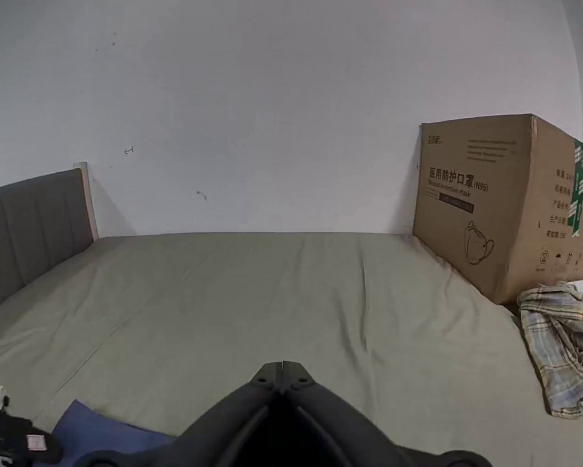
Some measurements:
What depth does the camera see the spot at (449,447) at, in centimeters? around 22 centimeters
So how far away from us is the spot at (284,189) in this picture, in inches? around 41 inches
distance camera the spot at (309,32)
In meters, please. around 0.85 meters
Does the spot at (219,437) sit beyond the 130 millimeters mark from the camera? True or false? false
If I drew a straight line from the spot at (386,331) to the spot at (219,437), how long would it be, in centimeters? around 48 centimeters
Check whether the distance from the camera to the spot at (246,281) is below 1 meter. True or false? true
